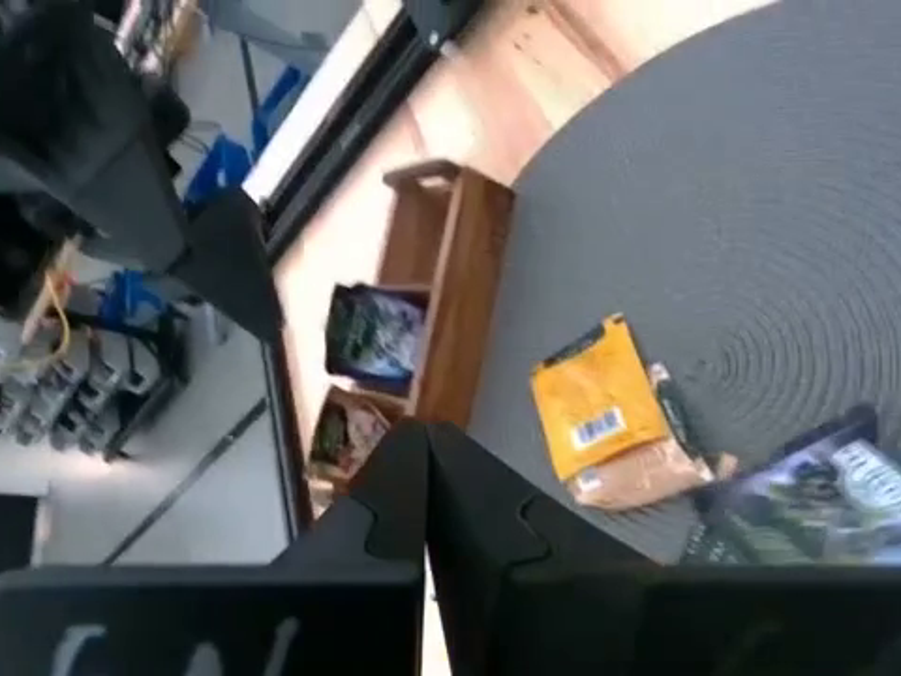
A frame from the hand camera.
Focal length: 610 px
Q: A vertical line starts at the photo's centre and slides sideways. To cross the yellow packet at (592, 387) before reaching a side edge, which way should it slide, left or right?
A: right
Q: If only the right half of the picture were kept, would the brown packet at (654, 470) be cropped out?
A: no
